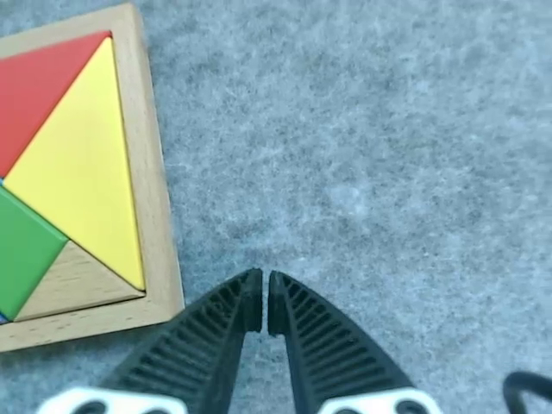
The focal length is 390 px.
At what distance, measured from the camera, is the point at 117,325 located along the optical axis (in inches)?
5.24

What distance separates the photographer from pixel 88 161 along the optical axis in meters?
0.141

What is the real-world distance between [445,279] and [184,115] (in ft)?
0.370

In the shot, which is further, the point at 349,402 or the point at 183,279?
the point at 183,279

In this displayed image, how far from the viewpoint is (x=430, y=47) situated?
144 millimetres

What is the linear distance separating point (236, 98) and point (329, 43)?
4.1cm

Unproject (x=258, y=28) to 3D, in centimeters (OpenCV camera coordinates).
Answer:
(-1.1, -7.0, 15.3)

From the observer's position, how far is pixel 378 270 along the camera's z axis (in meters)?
0.135

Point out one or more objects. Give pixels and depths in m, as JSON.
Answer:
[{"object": "tan triangle", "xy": [73, 285], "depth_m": 0.135}]

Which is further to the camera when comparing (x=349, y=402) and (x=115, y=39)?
(x=115, y=39)

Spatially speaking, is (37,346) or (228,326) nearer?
(228,326)

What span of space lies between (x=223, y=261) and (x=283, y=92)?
0.067m

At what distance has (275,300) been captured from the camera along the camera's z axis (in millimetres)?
112

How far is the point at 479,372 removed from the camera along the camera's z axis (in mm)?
126

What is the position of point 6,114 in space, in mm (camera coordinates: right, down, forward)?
(-107, -35, 148)

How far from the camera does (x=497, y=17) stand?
143 millimetres

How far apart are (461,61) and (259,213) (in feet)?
0.303

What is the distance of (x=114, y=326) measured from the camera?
13.3cm
